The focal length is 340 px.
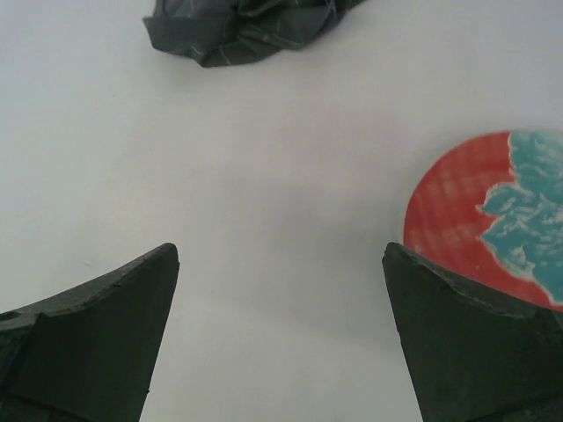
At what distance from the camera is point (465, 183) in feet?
0.869

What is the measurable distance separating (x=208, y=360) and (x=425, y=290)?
0.605 feet

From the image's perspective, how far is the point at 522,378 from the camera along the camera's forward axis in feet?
0.210

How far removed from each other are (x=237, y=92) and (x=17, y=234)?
23.1cm

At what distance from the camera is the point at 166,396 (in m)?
0.232

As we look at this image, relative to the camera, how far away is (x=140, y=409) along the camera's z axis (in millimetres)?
109

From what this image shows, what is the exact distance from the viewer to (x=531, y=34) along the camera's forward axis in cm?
35.0

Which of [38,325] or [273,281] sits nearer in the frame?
[38,325]

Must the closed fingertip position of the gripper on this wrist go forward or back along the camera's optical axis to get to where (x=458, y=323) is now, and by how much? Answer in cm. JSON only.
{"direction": "back", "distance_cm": 6.3}

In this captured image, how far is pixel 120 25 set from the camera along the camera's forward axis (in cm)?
38.7

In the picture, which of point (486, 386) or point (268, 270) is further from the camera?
point (268, 270)

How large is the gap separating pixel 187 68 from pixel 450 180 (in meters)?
0.276

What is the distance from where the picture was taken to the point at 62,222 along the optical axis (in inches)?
11.41

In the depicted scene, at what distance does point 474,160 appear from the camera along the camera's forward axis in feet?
0.876

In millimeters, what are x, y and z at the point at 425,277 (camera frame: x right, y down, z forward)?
(44, 21, 106)

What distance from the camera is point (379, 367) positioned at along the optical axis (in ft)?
0.765

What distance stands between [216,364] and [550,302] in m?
0.236

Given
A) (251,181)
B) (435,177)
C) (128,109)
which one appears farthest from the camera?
(128,109)

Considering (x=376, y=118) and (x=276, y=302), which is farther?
(x=376, y=118)

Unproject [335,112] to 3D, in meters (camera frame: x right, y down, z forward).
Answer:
(0.048, -0.093, 0.321)

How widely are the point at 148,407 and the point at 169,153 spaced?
20.4 centimetres

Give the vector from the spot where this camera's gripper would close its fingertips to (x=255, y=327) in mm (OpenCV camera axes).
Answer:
(-19, 67, 99)

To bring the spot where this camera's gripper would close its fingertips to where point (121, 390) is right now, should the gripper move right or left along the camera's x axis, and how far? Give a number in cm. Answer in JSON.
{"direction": "left", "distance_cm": 4.4}

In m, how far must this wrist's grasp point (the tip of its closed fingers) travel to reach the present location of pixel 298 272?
0.118

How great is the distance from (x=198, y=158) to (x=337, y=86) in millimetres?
151

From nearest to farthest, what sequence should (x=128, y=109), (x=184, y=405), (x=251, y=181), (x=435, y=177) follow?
(x=184, y=405) < (x=435, y=177) < (x=251, y=181) < (x=128, y=109)

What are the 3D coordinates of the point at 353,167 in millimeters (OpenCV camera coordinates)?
(59, -38, 297)
